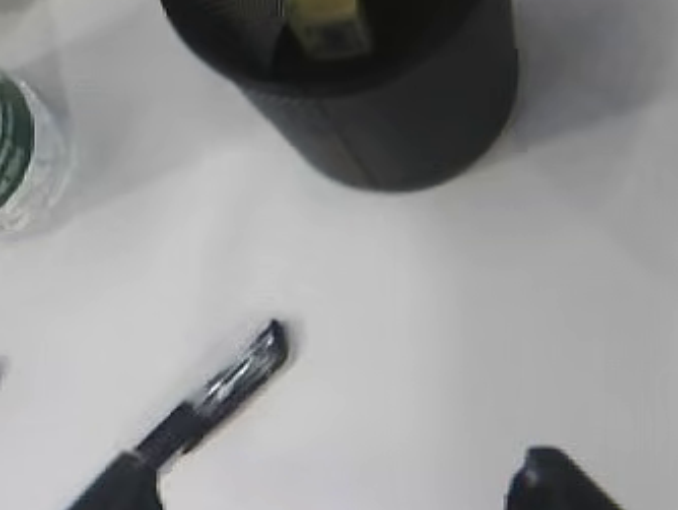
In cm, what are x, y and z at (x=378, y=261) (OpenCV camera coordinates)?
(1.2, 0.2, 31.2)

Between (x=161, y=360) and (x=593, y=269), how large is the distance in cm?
14.0

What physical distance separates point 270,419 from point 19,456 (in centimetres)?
8.8

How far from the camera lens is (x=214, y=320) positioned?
0.322 meters

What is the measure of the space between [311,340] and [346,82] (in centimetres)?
11.7

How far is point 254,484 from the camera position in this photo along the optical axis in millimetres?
309

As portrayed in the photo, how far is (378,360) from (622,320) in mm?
73

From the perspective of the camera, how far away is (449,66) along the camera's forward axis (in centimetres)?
22.6

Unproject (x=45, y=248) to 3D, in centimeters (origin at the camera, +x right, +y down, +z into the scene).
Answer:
(-10.0, -0.2, 34.1)

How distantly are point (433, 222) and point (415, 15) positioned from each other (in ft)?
0.220

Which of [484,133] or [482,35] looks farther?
[484,133]

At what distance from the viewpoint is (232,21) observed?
0.285 metres

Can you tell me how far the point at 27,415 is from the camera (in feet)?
1.088

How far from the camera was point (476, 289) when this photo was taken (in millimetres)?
303

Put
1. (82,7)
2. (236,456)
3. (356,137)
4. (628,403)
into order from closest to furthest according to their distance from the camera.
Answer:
(356,137), (628,403), (236,456), (82,7)

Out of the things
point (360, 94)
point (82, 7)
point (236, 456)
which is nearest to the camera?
point (360, 94)

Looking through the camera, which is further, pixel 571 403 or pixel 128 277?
pixel 128 277

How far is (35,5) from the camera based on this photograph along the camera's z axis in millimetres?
362

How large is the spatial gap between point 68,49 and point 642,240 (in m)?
0.207

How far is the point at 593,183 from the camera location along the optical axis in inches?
11.86

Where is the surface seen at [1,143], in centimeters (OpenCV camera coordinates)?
(-10.2, -3.4, 30.1)

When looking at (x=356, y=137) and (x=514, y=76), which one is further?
(x=514, y=76)

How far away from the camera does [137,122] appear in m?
0.342
